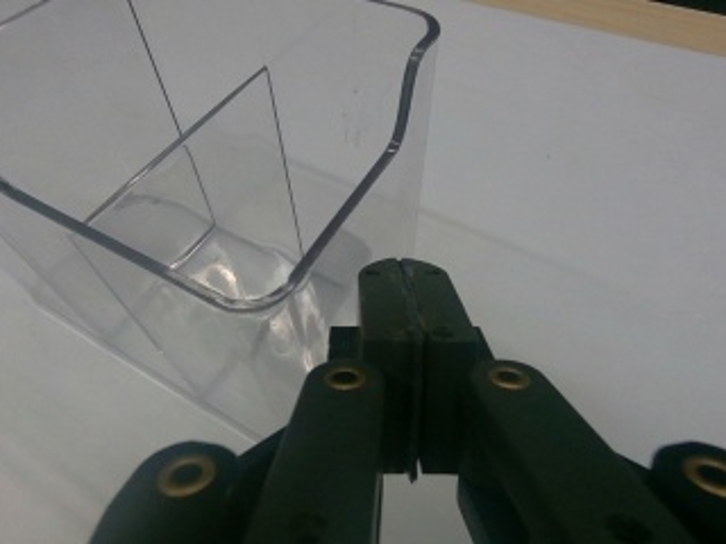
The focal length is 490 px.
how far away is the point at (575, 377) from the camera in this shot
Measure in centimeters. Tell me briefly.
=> About 15.5 centimetres.
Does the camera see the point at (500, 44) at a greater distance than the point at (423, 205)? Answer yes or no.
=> yes
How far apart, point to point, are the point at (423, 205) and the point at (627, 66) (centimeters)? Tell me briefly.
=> They're about 14.5 centimetres apart.
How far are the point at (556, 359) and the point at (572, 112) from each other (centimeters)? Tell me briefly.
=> It's about 13.2 centimetres.
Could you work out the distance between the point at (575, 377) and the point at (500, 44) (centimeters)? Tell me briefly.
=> That's roughly 19.6 centimetres.
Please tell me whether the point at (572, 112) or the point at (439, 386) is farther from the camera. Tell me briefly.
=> The point at (572, 112) sits farther back.
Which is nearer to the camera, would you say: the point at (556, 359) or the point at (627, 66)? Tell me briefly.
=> That's the point at (556, 359).
